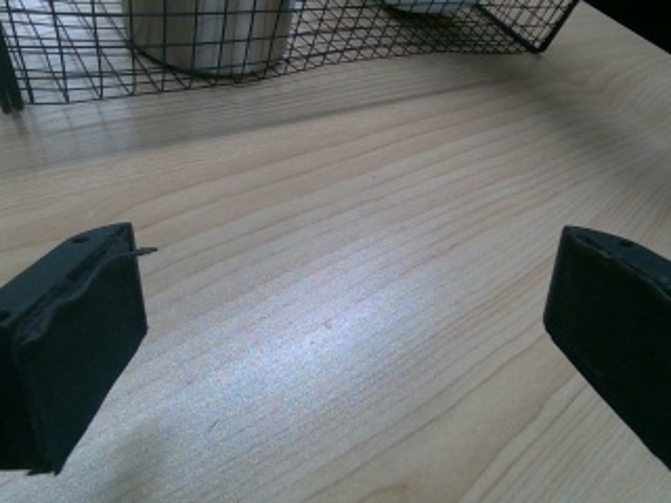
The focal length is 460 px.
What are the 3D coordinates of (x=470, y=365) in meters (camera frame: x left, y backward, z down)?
(-0.048, -0.165, 0.041)

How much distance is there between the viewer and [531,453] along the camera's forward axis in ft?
0.492

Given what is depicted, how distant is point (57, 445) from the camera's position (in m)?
0.064

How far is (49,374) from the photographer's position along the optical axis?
61 mm

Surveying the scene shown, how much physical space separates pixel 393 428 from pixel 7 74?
0.189 metres

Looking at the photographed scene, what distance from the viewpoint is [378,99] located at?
26.0cm

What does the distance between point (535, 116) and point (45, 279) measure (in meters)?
0.304

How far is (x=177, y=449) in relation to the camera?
122mm

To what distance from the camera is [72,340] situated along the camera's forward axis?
0.066m

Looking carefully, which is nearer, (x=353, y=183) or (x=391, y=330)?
(x=391, y=330)

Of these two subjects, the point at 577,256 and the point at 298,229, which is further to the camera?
the point at 298,229

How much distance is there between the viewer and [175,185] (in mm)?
180

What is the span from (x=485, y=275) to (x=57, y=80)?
0.682ft

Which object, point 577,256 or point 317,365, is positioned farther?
point 317,365

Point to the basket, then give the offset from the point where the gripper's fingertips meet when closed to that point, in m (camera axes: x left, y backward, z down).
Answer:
(61, 53), offset (0.124, -0.080, -0.088)

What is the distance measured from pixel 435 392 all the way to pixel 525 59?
302 millimetres

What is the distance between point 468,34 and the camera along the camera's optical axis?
35.6 centimetres

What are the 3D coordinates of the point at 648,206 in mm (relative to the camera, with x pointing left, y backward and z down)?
(-179, -267, -26)
